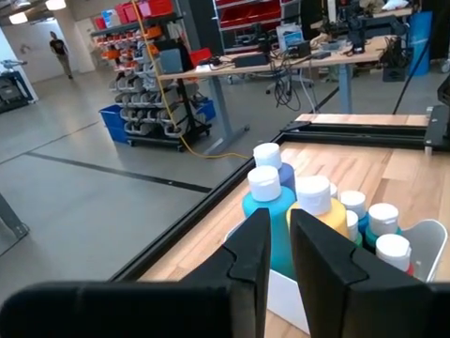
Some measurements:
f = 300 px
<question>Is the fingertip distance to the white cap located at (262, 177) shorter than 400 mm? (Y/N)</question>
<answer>Y</answer>
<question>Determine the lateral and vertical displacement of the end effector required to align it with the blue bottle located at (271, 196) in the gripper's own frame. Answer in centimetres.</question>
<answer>right: 0.5 cm and down: 5.7 cm</answer>
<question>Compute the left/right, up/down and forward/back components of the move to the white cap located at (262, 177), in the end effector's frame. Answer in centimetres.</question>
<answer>left: 0.3 cm, down: 4.0 cm and forward: 15.2 cm</answer>
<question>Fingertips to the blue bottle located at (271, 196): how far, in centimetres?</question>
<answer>15.9 cm</answer>
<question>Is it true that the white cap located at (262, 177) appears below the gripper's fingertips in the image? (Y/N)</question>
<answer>N</answer>
